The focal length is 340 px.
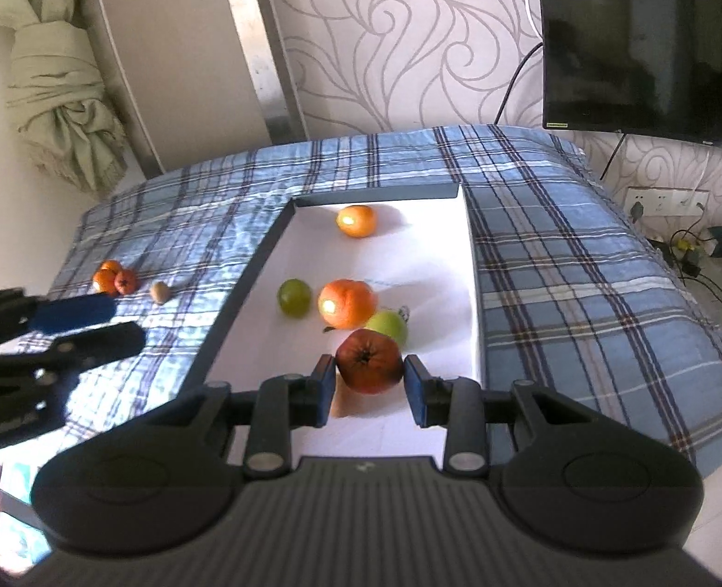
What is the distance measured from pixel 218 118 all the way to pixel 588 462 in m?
0.708

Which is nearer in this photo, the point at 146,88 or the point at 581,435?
the point at 581,435

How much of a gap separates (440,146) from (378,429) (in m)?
0.400

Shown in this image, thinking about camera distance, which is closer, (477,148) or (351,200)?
(351,200)

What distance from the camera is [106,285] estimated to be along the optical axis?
1.113ft

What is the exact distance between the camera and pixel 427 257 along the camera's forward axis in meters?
0.288

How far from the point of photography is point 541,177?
0.352 m

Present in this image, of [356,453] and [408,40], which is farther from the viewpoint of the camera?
[408,40]

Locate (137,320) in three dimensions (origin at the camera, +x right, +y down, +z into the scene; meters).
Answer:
(-0.240, 0.031, 0.315)

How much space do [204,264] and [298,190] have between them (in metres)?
0.159

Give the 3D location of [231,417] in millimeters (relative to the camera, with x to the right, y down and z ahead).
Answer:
(-33, 32, 81)

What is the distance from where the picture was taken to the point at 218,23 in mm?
424

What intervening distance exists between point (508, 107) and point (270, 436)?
68.8 centimetres

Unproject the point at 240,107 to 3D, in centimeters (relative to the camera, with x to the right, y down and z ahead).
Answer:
(-22.8, -34.5, 54.8)

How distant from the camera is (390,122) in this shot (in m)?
0.608

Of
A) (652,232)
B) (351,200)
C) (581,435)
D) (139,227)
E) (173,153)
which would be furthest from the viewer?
(652,232)

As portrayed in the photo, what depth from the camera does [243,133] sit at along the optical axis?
0.586 m

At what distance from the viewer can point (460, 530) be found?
1.59 inches

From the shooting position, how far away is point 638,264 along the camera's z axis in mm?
238

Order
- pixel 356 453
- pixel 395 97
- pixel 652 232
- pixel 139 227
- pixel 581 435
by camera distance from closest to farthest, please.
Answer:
pixel 581 435
pixel 356 453
pixel 139 227
pixel 395 97
pixel 652 232

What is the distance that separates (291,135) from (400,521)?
640 mm

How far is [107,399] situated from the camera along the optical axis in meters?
0.238

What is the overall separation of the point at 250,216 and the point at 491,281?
0.976 ft
